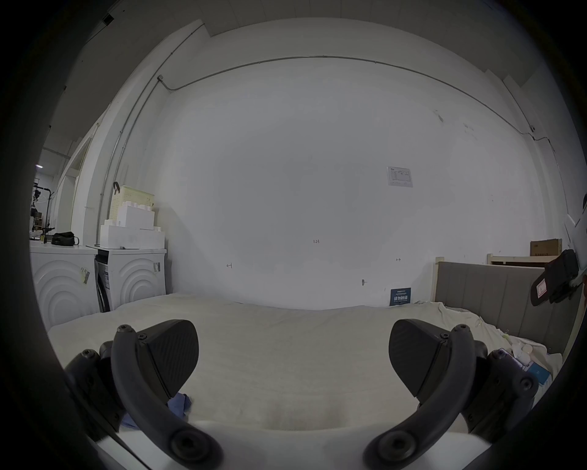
Operator: Estimate the distance from the camera to the spot at pixel (389,152).
A) 45.8 inches
B) 73.2 inches
C) 186.8 inches
D) 116.9 inches
Robot: A
Operator: Please give distance of the spot at pixel (389,152) from the spot at pixel (401,152).
A) 4.7 inches
B) 2.6 inches
Robot: A
Operator: distance from the spot at pixel (343,210) to the spot at pixel (426,286)?
A) 35.6 inches
B) 16.5 inches
Robot: A
Operator: Which is farther from the spot the photo was taken from, the spot at pixel (330,310) or the spot at pixel (259,271)?
A) the spot at pixel (259,271)
B) the spot at pixel (330,310)
Robot: A
